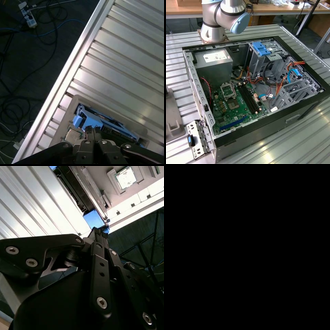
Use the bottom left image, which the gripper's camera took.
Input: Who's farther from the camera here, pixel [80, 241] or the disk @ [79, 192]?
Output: I'd go with the disk @ [79, 192].
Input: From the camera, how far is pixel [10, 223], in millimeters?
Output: Pixel [10, 223] sits about 383 millimeters away.
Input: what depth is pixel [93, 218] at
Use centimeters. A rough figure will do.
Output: 19 centimeters or so.
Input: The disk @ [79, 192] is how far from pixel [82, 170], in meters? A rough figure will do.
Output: About 0.05 meters.
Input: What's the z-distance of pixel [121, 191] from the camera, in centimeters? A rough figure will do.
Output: The camera is 29 centimeters from pixel [121, 191].
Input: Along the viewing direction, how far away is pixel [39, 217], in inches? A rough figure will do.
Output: Estimated at 14 inches.
